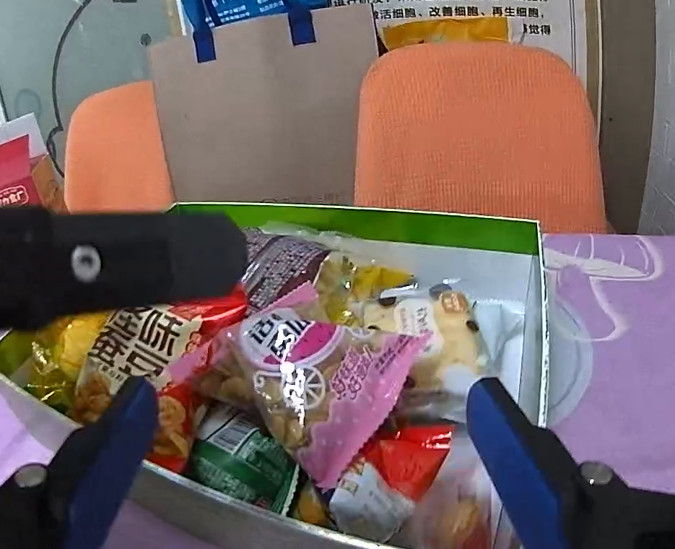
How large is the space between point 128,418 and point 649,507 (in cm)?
11.3

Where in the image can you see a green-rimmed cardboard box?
(536, 316)

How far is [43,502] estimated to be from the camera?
0.198ft

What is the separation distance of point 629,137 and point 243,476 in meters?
0.962

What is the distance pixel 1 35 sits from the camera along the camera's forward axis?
0.948 meters

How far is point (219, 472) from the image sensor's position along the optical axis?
15.2 centimetres

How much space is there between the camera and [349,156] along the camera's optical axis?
0.698 meters

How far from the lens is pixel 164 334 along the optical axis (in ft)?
0.583

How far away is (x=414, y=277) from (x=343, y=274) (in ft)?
0.238

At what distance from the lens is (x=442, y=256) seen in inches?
10.52

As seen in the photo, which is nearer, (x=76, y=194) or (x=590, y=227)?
(x=590, y=227)

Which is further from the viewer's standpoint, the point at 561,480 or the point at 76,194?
the point at 76,194

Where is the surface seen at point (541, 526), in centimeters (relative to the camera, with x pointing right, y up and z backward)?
(4.0, -4.8, -6.9)

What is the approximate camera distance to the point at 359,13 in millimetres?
595

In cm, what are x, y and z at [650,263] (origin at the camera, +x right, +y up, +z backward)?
(25.0, 0.8, -29.0)

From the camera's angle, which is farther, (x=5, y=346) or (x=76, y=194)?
(x=76, y=194)

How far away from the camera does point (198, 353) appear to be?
0.173 metres

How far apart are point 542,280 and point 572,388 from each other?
7.1 centimetres
